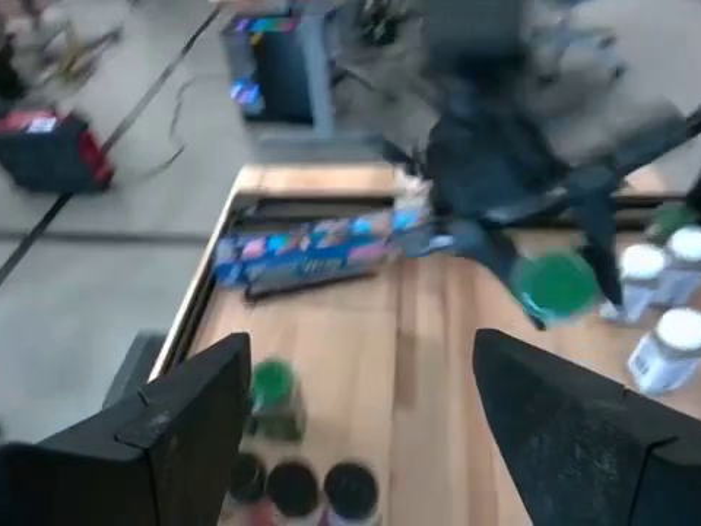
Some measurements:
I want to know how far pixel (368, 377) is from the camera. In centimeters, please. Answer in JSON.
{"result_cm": 56.4}
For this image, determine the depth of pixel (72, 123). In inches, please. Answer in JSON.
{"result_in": 84.4}
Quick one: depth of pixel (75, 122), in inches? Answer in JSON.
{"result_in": 84.8}
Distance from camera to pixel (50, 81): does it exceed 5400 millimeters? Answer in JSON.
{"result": false}
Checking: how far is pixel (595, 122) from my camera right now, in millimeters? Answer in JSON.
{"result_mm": 283}
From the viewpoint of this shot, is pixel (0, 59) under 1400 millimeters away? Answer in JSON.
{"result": false}
